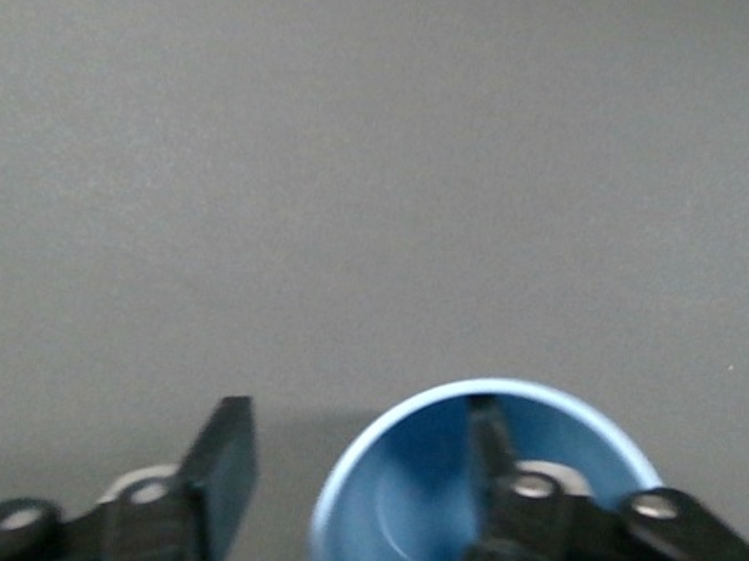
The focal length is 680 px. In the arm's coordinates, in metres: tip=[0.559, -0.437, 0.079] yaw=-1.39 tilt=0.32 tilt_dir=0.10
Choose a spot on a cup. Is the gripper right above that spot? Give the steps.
Cup: at (398, 520)
Spot straight below the gripper: (362, 450)
Gap right in the image ≈ 0.009 m
Gap up in the image ≈ -0.023 m
Image right, in the arm's axes = (cos(yaw), sin(yaw)) = (cos(-1.39), sin(-1.39)) = (0.180, -0.984)
Image up, in the arm's axes = (-sin(yaw), cos(yaw)) = (0.984, 0.180)
Move = gap right × image right + gap up × image up = 0.009 × (0.180, -0.984) + (-0.023) × (0.984, 0.180) = (-0.021, -0.013) m
Goal = tip + move = (0.559, -0.437) + (-0.021, -0.013) = (0.538, -0.450) m
Length of the move = √((-0.021)² + (-0.013)²) = 0.025 m
Lined up (within 0.02 m)? 0.025 ≥ 0.02, so no
